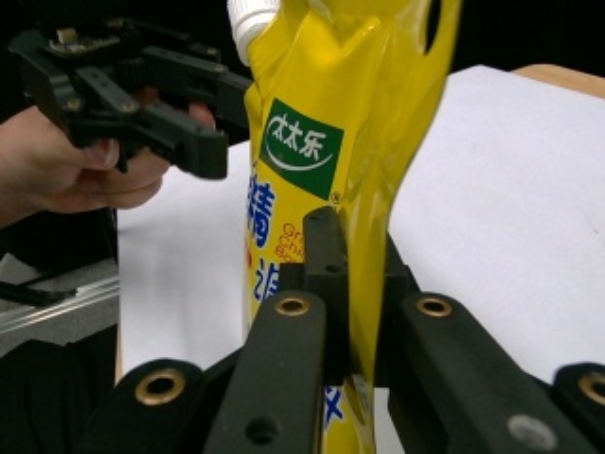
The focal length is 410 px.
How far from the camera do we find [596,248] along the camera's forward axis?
0.865ft

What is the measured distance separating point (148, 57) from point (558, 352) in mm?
270

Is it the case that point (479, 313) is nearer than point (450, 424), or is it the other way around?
point (450, 424)

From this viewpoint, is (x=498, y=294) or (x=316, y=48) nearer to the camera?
(x=316, y=48)

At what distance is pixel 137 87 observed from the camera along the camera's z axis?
231 mm

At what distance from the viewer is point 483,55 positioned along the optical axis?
1.310 meters

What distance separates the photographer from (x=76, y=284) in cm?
142.6

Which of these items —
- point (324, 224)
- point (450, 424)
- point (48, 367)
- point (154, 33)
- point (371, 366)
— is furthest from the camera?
point (48, 367)

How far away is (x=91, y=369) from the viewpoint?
13.67 inches

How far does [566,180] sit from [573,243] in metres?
0.078

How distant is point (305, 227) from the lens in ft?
0.338

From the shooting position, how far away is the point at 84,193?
0.894 feet

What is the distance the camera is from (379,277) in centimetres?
7.2

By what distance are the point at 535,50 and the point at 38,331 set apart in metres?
1.787

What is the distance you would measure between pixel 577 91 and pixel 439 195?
9.56 inches

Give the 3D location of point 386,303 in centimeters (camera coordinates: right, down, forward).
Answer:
(1.7, 1.5, 8.2)

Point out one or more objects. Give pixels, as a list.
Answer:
- yellow film (358,284)

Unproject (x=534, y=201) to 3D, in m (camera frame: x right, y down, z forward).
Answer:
(0.177, -0.020, 0.313)
